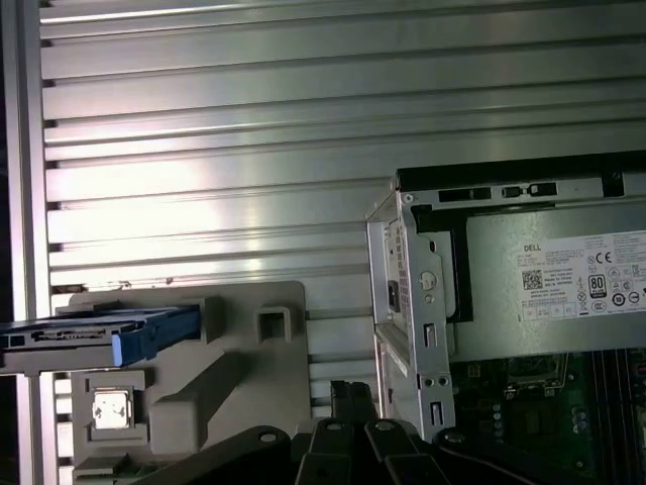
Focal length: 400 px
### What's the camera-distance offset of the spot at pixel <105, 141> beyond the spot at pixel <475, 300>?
Approximately 0.170m.

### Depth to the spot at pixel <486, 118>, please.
Looks like 0.375m.

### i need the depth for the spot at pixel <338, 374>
0.366m.

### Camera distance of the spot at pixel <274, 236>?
It's roughly 0.372m from the lens.

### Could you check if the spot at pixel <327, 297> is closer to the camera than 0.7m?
yes

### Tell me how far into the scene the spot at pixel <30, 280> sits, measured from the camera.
Looks like 0.374m.

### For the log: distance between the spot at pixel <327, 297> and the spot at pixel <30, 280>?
Looks like 0.281m.

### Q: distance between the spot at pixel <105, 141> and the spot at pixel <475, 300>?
Roughly 0.358m.

